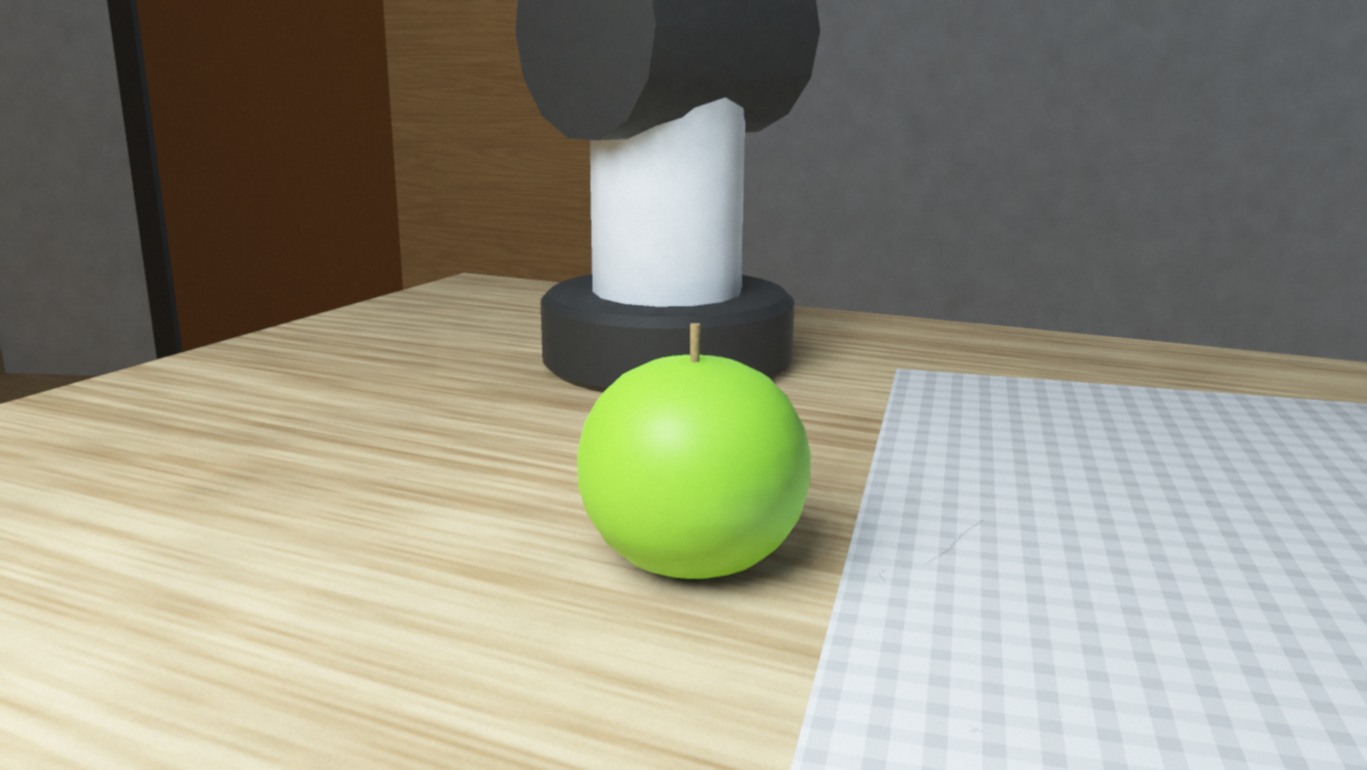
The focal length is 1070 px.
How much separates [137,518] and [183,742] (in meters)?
0.130

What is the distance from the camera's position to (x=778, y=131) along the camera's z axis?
2.559 m

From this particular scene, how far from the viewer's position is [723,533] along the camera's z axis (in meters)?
0.265

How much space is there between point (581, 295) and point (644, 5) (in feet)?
0.438

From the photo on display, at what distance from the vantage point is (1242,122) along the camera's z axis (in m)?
2.472

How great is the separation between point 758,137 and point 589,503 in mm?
2380

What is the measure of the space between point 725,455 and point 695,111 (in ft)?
0.717

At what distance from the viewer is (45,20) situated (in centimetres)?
261.9

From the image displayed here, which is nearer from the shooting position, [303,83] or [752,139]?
[303,83]

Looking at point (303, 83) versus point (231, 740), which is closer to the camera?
point (231, 740)

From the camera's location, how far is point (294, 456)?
38.0 centimetres

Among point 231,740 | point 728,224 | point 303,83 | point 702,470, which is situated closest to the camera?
point 231,740

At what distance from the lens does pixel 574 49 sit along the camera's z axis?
1.419 ft

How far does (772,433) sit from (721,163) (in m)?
0.210

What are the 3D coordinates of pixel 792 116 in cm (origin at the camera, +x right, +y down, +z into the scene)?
(26.0, -63.9, 254.7)

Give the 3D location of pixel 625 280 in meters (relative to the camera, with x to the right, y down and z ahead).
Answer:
(-0.025, -0.045, 0.461)

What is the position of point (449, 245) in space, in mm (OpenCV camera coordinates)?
(-350, -208, 1597)

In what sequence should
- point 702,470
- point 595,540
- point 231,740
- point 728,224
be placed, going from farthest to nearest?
point 728,224
point 595,540
point 702,470
point 231,740

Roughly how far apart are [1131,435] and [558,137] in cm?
117.9

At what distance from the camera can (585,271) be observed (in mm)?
1513

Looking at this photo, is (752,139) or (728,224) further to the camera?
(752,139)

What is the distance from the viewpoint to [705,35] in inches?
16.37

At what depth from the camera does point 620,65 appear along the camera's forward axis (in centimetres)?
41.5
